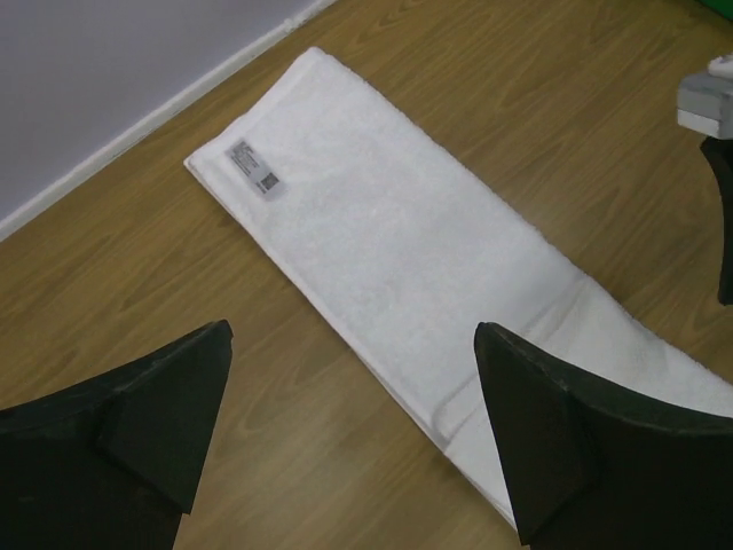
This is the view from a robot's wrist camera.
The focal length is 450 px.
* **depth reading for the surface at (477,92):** 481mm
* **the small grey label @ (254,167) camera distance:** 455mm
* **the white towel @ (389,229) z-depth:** 431mm
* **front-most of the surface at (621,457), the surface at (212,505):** The surface at (621,457)
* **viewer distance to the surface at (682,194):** 439mm
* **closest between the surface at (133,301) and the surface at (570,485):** The surface at (570,485)
